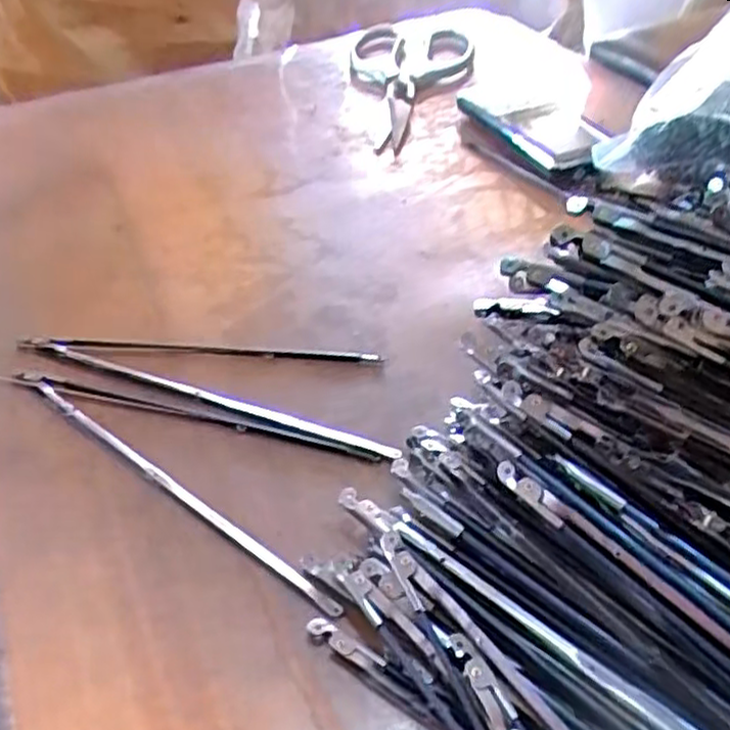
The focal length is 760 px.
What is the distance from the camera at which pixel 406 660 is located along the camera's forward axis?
23.2 cm

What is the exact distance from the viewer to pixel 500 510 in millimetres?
250

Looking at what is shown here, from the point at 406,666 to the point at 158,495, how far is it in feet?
0.376

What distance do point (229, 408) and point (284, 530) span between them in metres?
0.065

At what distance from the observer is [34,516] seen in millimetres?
287

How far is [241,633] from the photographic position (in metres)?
0.248

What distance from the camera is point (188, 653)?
24.4 cm

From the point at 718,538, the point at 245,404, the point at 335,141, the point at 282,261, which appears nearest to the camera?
the point at 718,538

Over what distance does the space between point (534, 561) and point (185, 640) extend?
11.5cm

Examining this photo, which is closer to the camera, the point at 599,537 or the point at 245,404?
the point at 599,537

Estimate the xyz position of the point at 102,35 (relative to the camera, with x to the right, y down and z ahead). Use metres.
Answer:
(-0.307, -0.386, 0.891)

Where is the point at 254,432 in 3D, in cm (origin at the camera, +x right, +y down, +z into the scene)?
(-4.5, 2.8, 31.1)

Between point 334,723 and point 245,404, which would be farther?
point 245,404

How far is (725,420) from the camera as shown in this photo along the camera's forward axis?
0.219 meters

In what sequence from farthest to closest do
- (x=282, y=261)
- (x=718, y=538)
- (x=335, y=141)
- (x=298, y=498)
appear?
(x=335, y=141) → (x=282, y=261) → (x=298, y=498) → (x=718, y=538)

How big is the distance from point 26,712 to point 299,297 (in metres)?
0.215

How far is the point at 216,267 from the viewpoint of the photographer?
395 mm

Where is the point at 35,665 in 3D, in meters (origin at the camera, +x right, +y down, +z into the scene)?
(-0.105, 0.096, 0.242)

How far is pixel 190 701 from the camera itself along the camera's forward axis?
0.233 metres

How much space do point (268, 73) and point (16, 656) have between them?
48.3cm

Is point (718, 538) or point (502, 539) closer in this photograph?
point (718, 538)

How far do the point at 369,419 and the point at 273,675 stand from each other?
113 mm

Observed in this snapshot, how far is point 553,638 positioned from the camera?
225 millimetres
